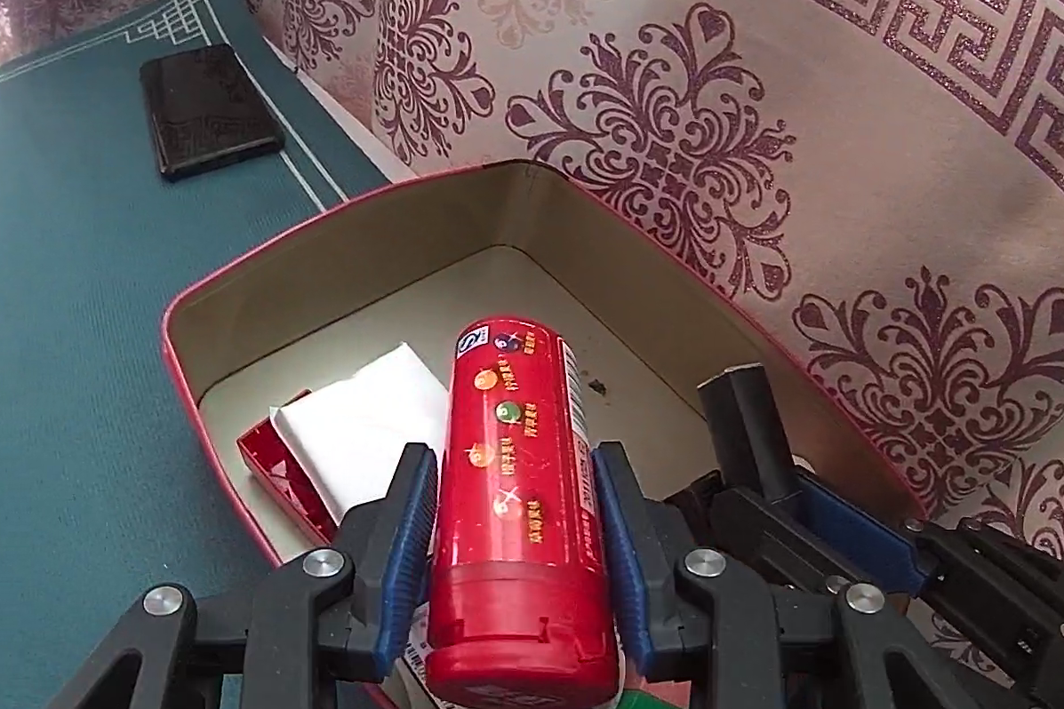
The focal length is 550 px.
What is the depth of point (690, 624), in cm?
6.8
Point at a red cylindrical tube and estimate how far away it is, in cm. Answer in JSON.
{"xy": [518, 626], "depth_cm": 8.1}
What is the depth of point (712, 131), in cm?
19.6
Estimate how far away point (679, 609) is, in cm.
7.1
